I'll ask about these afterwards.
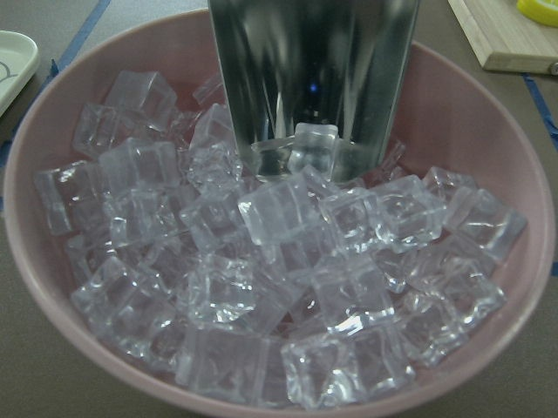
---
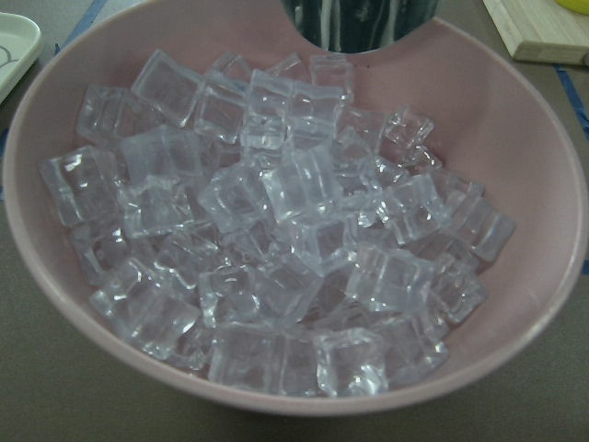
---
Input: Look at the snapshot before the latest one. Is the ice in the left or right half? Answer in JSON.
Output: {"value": "right"}
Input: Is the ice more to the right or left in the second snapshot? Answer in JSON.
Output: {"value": "left"}
